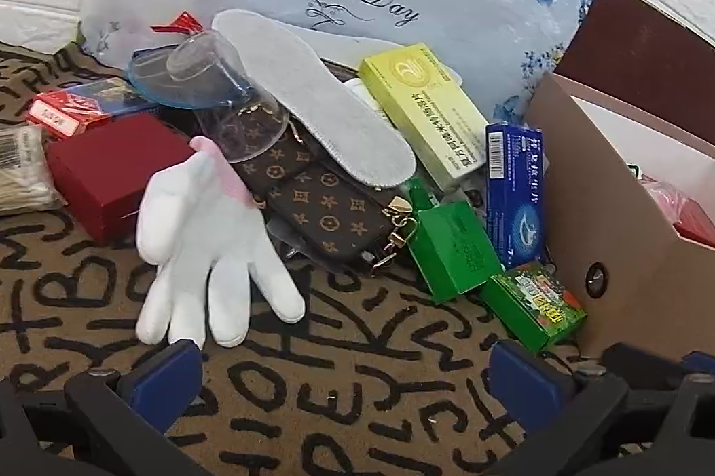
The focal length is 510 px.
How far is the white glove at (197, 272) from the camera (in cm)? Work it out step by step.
Physical span ≈ 9.6 cm
Edges: (151, 176), (234, 347)
Span in the image = sqrt((234 - 151)^2 + (347 - 176)^2) = 190 px
Distance from the camera = focal length * physical span / span in the image = 510 * 9.6 / 190 = 25.8 cm
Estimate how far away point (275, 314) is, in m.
0.27
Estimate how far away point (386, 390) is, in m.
0.25
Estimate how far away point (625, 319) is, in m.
0.30
